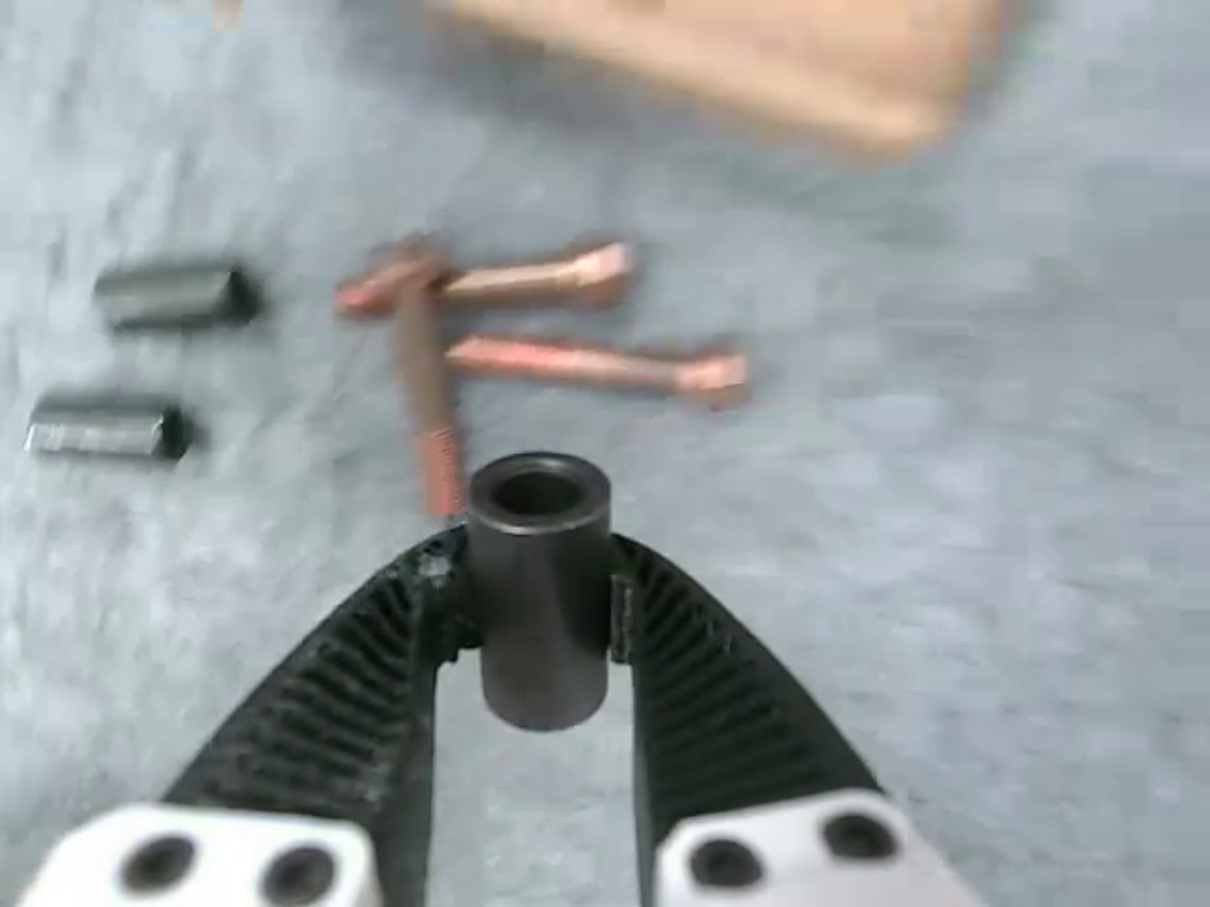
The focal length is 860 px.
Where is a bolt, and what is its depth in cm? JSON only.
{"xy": [711, 376], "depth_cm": 21.5}
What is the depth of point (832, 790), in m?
0.084
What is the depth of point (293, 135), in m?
0.215
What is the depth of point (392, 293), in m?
0.216
